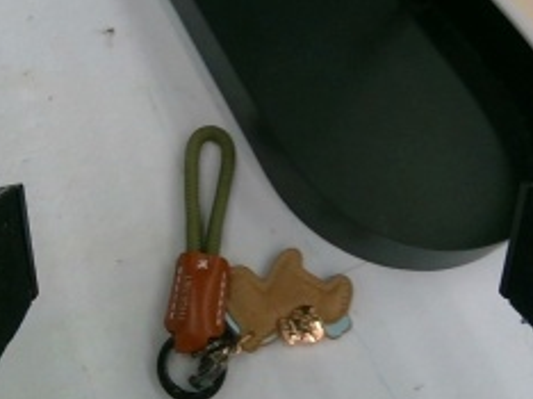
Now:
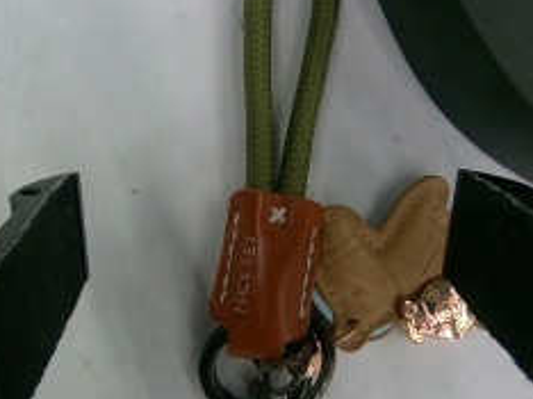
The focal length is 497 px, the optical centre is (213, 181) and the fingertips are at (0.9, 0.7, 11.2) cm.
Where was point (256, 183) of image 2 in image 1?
[191, 249]
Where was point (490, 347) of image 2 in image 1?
[341, 354]
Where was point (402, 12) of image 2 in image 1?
[267, 164]
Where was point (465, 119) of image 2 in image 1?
[310, 220]
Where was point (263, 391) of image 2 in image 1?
[198, 380]
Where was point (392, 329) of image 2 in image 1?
[276, 339]
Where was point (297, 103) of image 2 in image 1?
[213, 208]
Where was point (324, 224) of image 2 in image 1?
[231, 274]
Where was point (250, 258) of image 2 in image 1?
[187, 288]
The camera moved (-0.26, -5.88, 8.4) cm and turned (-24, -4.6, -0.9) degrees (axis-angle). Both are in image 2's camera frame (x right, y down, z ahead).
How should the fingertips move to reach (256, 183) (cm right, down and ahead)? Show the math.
Same point in image 1: (191, 249)
Lens distortion: small
Corrected for the turn = (191, 249) rotated by (24, 4.6, 0.9) degrees = (232, 36)
Parallax in y = 36 - 183 = -147 px
Pixels from centre = 36 - 181 = -145 px
Depth = (focal length · move down - pixels from centre · move ahead) / parallax = (497 · (-5.88) - (-145) · 8.4) / (-147) = (-2922.36 - (-1218)) / (-147) = -1704.36 / (-147) = 11.6 cm
Right of the camera = (x - centre x) · depth / focal length = (256 - 213) · 11.6 / 497 = 1.0 cm
Down from the camera = (y - centre y) · depth / focal length = (183 - 181) · 11.6 / 497 = 0.0 cm
Offset = (right, down, depth) - fingertips = (1.0, 0.0, 11.6) - (0.9, 0.7, 11.2) = (0.1, -0.7, 0.4) cm
Between the fingers? maybe
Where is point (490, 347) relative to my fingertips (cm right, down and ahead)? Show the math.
Same point in image 1: (341, 354)
Lens distortion: small
Corrected for the turn = (341, 354) rotated by (24, 4.6, 0.9) degrees = (376, 143)
Parallax in y = 143 - 347 = -204 px
Pixels from centre = 143 - 181 = -38 px
Depth = (focal length · move down - pixels from centre · move ahead) / parallax = (497 · (-5.88) - (-38) · 8.4) / (-204) = (-2922.36 - (-319.2)) / (-204) = -2603.16 / (-204) = 12.8 cm
Right of the camera = (x - centre x) · depth / focal length = (490 - 213) · 12.8 / 497 = 7.1 cm
Down from the camera = (y - centre y) · depth / focal length = (347 - 181) · 12.8 / 497 = 4.3 cm
Offset = (right, down, depth) - fingertips = (7.1, 4.3, 12.8) - (0.9, 0.7, 11.2) = (6.2, 3.6, 1.6) cm
Between the fingers? no
